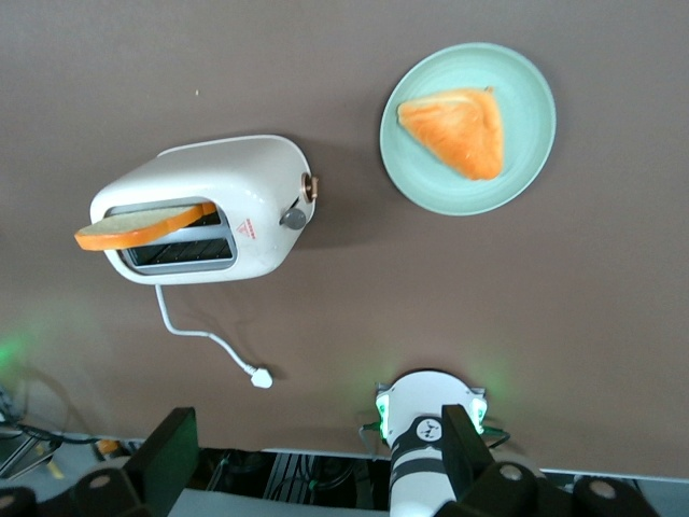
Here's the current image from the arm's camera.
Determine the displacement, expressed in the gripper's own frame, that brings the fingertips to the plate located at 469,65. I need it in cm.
You'd move 14.5 cm right, 23.2 cm up and 34.6 cm forward.
